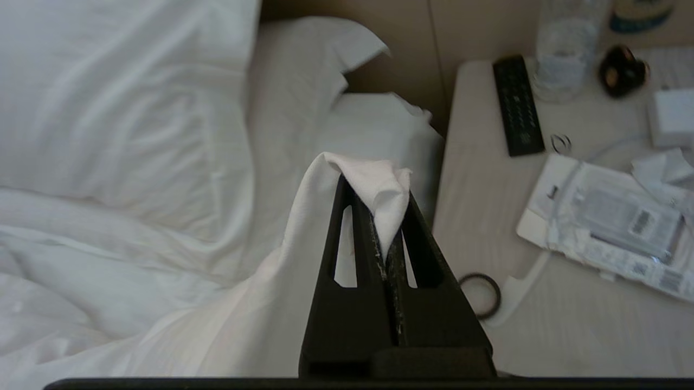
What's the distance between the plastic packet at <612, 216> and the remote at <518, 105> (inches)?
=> 8.4 in.
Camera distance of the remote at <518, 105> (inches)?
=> 21.3 in.
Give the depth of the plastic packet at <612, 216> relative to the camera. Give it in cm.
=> 42.3 cm.
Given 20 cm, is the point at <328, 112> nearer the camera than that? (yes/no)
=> No.
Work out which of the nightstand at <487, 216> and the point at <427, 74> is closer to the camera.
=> The nightstand at <487, 216>.
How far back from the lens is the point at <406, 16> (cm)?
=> 56.3 cm.
